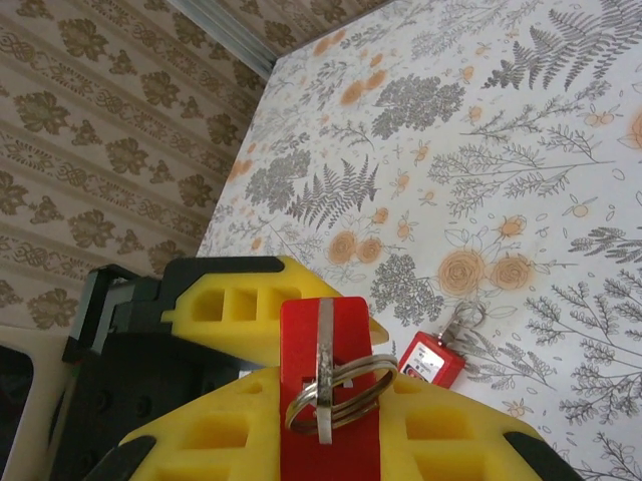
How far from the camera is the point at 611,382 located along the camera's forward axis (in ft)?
0.758

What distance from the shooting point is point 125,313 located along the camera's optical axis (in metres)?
0.122

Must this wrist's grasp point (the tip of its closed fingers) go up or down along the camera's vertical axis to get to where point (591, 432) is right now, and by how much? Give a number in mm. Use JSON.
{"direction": "down", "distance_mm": 78}

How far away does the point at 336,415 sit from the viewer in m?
0.073

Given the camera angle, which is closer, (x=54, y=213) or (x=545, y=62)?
(x=545, y=62)

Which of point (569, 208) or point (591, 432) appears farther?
point (569, 208)

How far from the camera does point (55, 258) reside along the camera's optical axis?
2.056 feet

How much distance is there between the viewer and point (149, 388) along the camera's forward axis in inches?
5.08

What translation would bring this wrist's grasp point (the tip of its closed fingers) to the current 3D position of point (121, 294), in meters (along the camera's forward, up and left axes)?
(0.035, 0.018, 0.068)

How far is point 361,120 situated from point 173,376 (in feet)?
1.418

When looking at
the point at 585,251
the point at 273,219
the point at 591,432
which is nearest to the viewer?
the point at 591,432

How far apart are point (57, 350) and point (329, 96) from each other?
0.535 meters

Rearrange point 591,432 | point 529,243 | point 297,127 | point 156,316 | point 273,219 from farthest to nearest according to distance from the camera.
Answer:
point 297,127, point 273,219, point 529,243, point 591,432, point 156,316

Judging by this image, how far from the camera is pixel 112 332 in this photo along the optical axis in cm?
12.0

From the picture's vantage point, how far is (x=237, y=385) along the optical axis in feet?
0.270

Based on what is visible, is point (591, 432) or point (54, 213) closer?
point (591, 432)

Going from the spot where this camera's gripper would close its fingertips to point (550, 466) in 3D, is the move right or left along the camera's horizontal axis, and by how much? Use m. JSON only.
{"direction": "right", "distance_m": 0.031}

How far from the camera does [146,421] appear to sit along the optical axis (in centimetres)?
12.6

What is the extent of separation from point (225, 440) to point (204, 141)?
77.9cm

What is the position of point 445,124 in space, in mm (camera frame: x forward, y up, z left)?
(403, 119, -126)

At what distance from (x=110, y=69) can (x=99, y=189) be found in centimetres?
20.7

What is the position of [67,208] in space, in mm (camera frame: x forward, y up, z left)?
(634, 51, 419)

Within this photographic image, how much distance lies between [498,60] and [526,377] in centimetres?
30.1

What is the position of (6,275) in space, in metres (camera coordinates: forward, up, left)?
(0.586, -0.053, 0.481)

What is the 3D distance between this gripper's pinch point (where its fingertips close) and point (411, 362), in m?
0.229

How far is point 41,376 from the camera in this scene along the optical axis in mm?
116
